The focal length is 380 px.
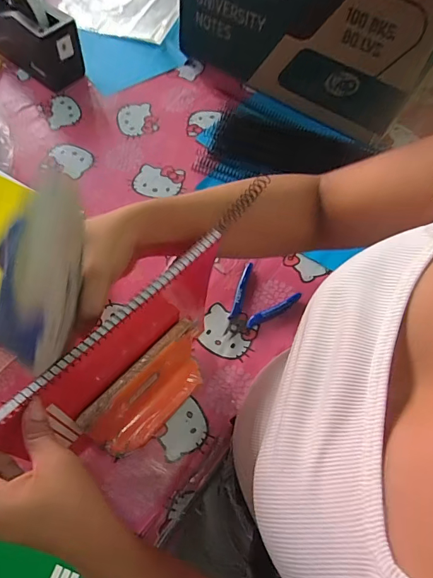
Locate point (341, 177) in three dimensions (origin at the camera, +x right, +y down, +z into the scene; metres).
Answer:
(0.106, -0.092, 0.371)

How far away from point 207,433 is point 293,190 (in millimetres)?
283

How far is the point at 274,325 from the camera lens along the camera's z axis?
0.54 metres

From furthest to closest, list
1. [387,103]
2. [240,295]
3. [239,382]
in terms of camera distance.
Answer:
[387,103] > [240,295] > [239,382]

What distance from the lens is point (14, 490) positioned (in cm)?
21.0

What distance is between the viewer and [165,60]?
82.9cm

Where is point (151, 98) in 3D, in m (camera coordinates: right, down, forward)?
(-0.126, -0.340, 0.765)

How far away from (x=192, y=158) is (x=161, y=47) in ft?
1.09

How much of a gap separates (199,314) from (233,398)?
0.422 ft

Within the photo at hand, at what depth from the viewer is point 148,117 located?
29.12 inches

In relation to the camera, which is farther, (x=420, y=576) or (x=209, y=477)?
(x=209, y=477)

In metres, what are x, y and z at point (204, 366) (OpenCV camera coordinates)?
(-0.017, 0.104, 0.492)

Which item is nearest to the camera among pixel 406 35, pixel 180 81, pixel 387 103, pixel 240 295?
pixel 240 295

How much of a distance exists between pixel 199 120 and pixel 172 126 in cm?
4.9

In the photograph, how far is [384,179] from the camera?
35.1 centimetres

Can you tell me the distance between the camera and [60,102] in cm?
74.4

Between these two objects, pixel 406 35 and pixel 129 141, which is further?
pixel 129 141

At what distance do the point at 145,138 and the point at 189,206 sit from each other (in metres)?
0.42

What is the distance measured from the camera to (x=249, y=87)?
800mm

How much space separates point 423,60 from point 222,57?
0.35 m

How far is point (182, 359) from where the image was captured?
0.48m

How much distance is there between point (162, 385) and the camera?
460mm

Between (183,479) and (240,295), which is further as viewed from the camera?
(240,295)
